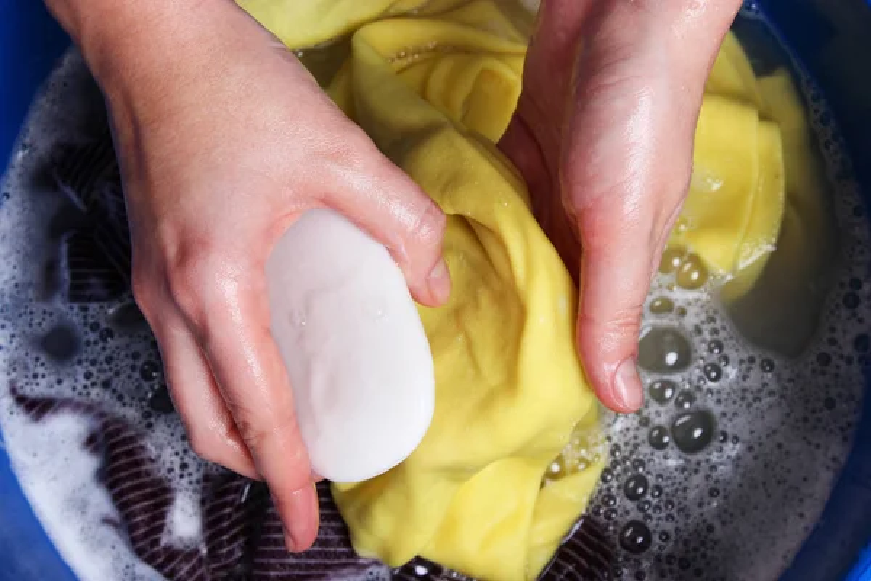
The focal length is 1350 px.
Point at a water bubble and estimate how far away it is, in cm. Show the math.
Position in the image: (664, 350)
Edge pixels: (639, 347), (691, 353)
Span in the image = √((691 - 639)² + (353 - 347)²) = 52 px
True span ≈ 1.8 cm
Depth = focal length × true span / span in the image = 1350 × 1.8 / 52 = 46.7 cm
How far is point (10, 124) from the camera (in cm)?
48.4
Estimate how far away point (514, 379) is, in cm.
36.7
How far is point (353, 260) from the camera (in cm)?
34.2
